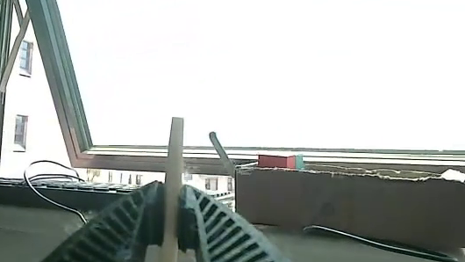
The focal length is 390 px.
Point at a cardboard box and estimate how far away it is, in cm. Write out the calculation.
Location: (412, 211)
Edges: (348, 231), (356, 170)
Size in the image = √((356 - 348)² + (231 - 170)²) = 62 px
True size ≈ 5.0 cm
Depth = focal length · true size / size in the image = 390 · 5.0 / 62 = 31.5 cm
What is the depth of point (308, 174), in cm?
32.8
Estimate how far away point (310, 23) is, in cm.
63.7
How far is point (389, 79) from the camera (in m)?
0.629
